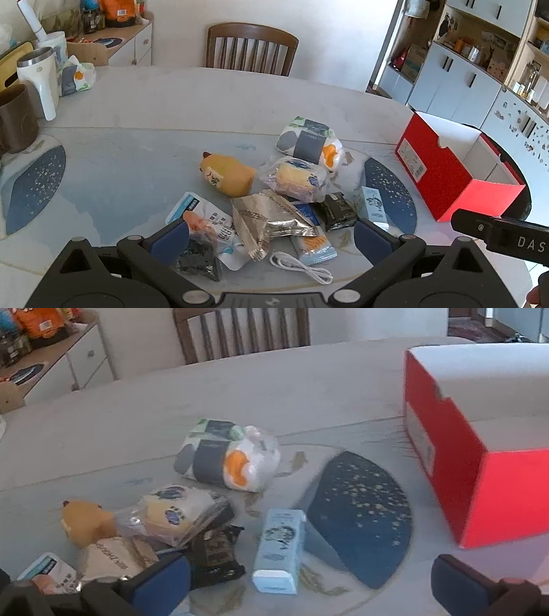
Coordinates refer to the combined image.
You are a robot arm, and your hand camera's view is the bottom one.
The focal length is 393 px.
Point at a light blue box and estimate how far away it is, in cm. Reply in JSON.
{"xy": [279, 550], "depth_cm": 30.7}
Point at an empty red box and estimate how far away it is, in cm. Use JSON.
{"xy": [540, 452], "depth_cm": 26.1}
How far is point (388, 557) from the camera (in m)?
0.332
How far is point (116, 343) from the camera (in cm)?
123.8
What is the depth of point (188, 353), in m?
1.257
